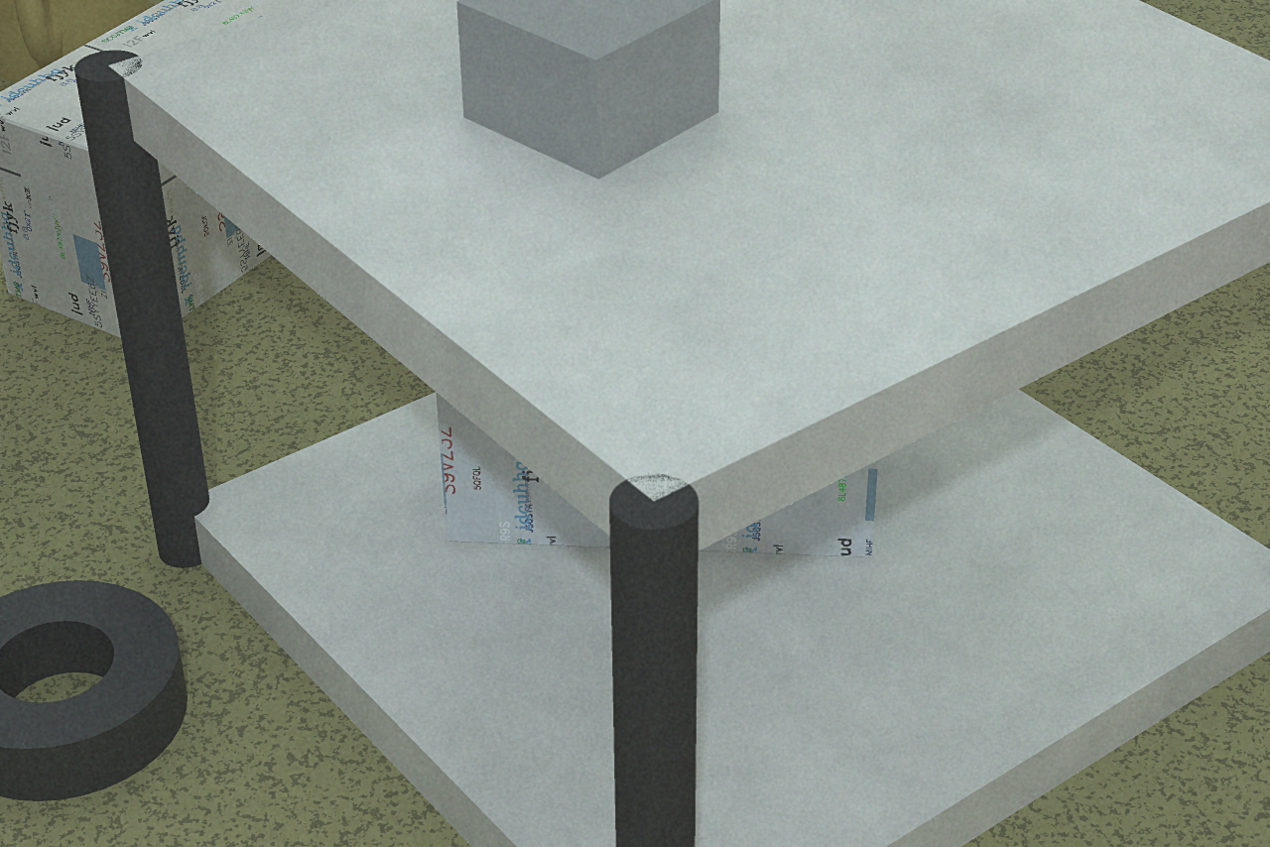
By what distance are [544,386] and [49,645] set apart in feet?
0.734

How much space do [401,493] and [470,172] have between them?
0.156 metres

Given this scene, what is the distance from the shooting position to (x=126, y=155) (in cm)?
57.9

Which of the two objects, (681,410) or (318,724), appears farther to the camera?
(318,724)

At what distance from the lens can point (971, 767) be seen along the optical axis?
1.863ft

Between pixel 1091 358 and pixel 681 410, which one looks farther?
pixel 1091 358

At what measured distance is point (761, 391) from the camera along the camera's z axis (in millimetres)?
456

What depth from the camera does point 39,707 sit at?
0.586m

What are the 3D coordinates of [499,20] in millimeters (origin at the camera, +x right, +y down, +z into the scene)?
(-31, -94, 523)

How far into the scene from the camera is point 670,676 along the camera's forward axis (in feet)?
1.458

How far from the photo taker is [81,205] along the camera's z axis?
2.394ft

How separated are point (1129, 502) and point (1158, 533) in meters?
0.015

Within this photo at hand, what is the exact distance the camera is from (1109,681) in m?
0.592

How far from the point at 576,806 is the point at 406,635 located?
7.9cm

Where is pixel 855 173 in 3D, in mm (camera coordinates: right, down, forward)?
(51, -58, 526)

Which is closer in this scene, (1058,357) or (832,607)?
(1058,357)

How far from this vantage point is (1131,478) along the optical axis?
0.662 m
